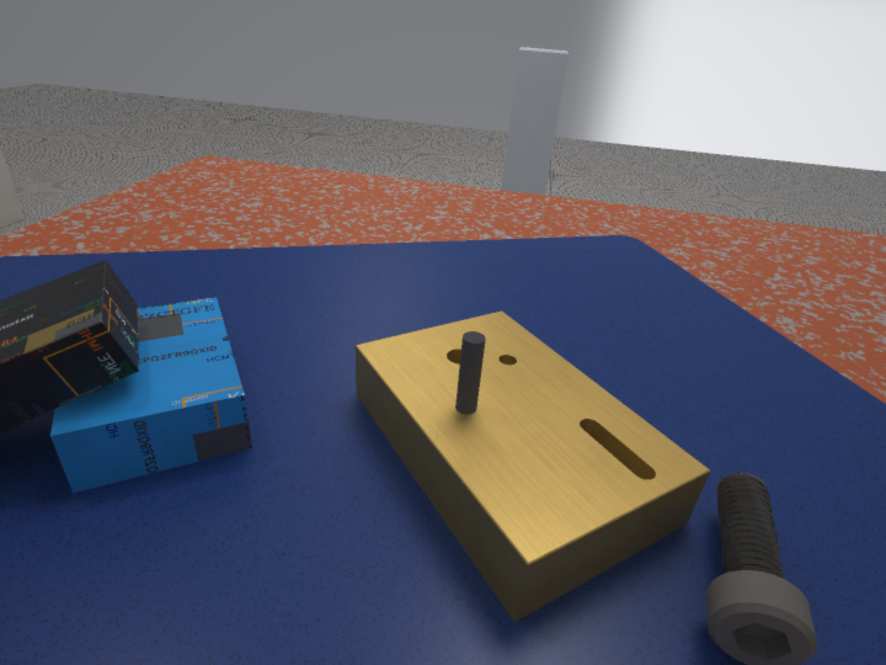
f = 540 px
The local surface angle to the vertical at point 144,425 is 0°.
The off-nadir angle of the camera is 59°.
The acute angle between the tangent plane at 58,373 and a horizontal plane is 90°.
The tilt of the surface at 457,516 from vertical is 0°.
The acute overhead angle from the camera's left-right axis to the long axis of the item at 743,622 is 69°.
